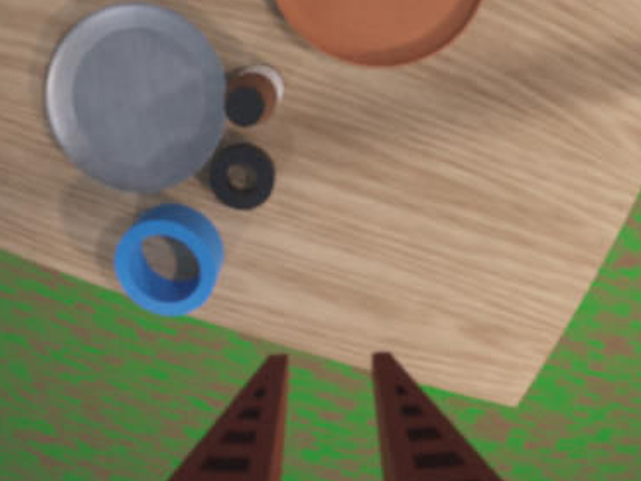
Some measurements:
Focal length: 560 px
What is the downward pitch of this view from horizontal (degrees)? 66
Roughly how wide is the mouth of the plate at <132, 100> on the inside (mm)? 186
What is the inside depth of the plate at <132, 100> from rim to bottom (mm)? 12
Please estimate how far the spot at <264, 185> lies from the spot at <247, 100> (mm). 140
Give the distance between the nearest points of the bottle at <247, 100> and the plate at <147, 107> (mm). 8
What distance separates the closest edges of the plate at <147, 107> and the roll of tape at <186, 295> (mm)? 18
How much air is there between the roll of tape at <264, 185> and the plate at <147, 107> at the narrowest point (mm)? 5
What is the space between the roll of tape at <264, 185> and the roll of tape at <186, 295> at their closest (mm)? 30
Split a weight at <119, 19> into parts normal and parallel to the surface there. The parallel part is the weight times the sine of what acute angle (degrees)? 24
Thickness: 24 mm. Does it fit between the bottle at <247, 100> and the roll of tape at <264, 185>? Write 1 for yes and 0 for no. 1
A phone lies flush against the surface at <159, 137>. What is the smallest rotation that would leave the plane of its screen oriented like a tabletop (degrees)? 0
